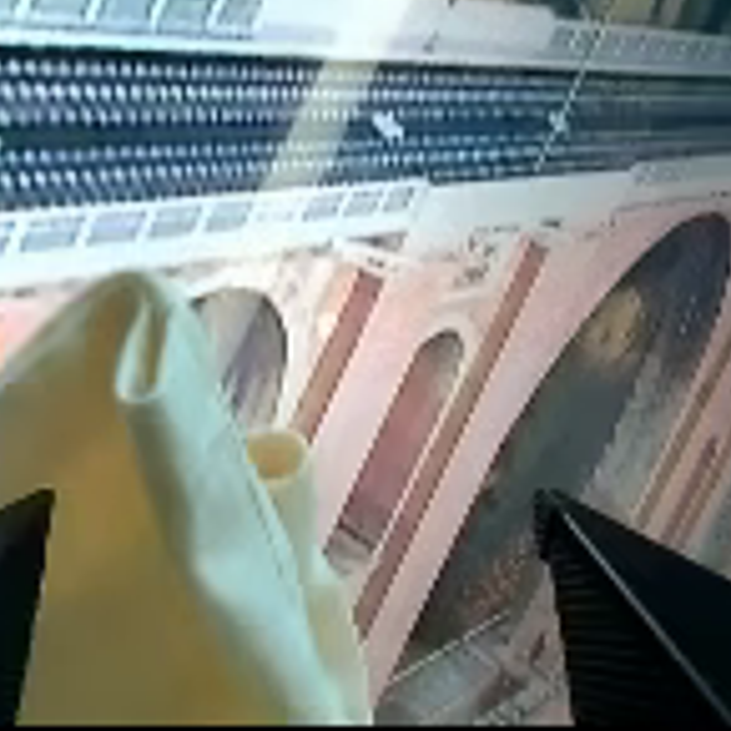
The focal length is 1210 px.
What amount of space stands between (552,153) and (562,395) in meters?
0.076

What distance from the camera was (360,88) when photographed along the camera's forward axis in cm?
22.2

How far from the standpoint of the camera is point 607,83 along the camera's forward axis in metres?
0.289

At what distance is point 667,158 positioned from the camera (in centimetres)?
32.7

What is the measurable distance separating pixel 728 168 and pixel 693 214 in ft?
0.064

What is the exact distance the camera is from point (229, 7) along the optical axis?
0.191 m

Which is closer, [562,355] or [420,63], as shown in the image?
[420,63]

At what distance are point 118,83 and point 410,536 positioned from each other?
15.1 centimetres

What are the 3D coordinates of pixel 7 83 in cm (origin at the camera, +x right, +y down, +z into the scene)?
(-5.0, -3.9, 16.5)

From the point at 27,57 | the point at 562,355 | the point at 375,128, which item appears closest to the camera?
the point at 27,57

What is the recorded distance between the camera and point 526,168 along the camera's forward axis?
0.275 metres

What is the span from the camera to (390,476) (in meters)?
0.279

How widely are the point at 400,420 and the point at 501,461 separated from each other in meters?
0.053

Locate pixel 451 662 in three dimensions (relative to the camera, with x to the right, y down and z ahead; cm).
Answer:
(2.3, 8.2, 33.9)

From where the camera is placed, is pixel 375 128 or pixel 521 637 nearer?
pixel 375 128

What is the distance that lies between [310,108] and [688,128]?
0.151 metres

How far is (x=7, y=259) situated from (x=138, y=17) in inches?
1.62

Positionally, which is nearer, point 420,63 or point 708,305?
point 420,63

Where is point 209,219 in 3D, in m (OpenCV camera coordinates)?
(-0.027, -0.025, 0.205)

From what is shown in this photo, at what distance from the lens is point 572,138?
11.24 inches

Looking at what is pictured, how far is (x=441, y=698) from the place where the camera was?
0.342 metres

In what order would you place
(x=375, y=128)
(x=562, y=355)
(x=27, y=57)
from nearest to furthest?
(x=27, y=57) < (x=375, y=128) < (x=562, y=355)

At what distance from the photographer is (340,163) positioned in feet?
0.740
